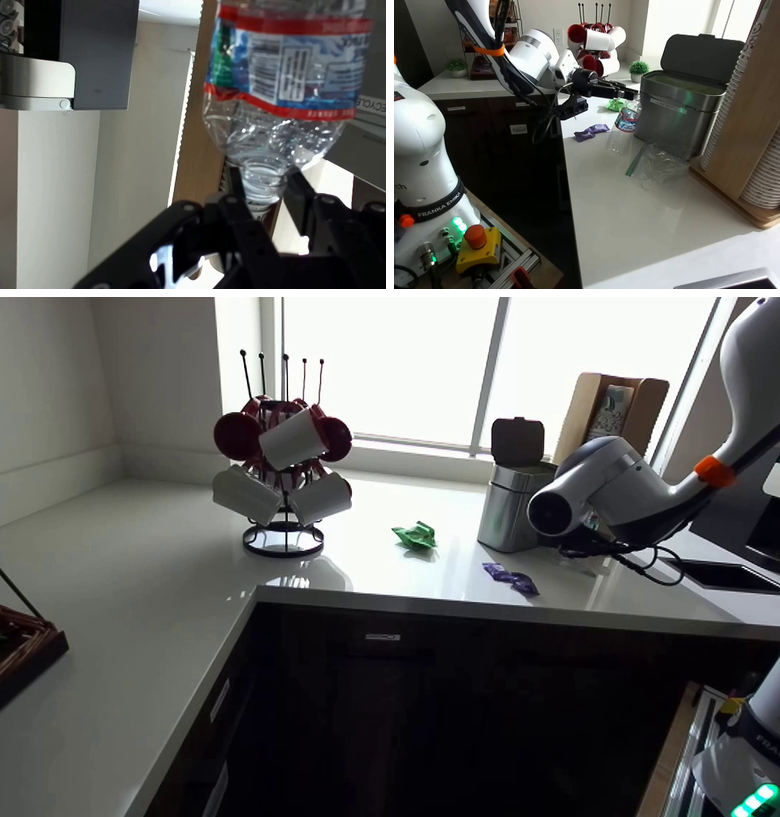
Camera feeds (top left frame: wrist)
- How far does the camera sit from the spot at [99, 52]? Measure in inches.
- The camera is 33.7 inches from the spot at [99, 52].
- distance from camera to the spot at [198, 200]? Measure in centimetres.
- Around 11.8 centimetres.
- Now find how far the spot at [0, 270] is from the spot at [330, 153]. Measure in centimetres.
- About 259.0 centimetres, straight-line.
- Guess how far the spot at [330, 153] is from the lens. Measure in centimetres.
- Somewhere near 27.7 centimetres.
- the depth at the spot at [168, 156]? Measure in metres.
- Looks like 1.561 metres.
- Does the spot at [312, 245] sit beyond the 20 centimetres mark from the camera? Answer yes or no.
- No.
